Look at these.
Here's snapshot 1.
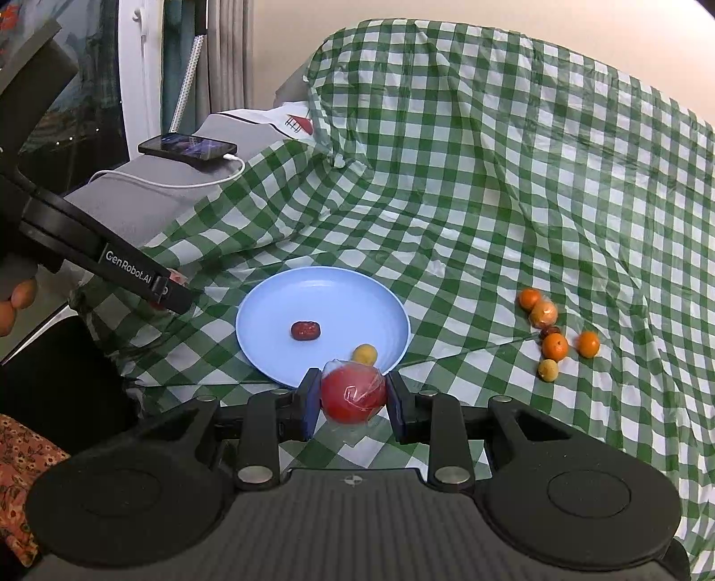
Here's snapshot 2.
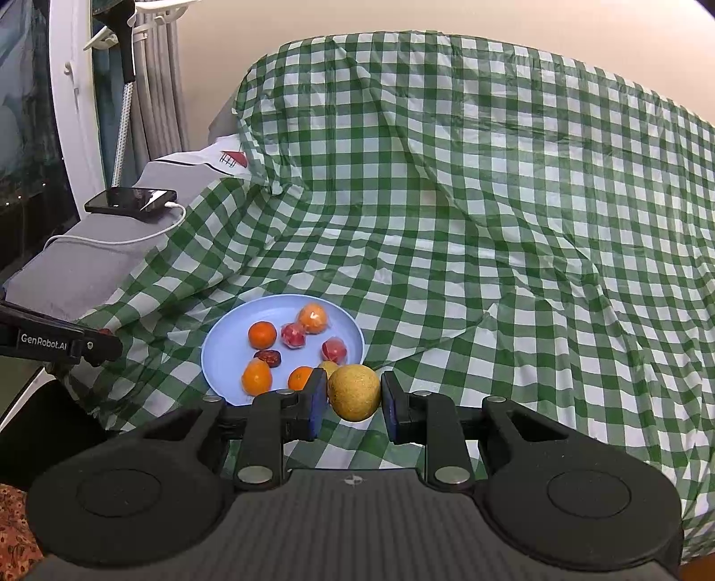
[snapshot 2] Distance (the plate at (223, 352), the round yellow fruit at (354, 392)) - 320mm
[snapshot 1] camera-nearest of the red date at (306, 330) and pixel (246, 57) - the red date at (306, 330)
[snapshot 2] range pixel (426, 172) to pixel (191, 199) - 438mm
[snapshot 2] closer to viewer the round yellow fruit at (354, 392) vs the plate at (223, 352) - the round yellow fruit
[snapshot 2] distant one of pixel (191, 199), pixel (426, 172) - pixel (426, 172)
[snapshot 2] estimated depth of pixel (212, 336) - 401mm
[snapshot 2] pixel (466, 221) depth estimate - 624mm
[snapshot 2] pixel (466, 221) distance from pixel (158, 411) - 609mm
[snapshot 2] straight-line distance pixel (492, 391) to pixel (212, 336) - 354mm
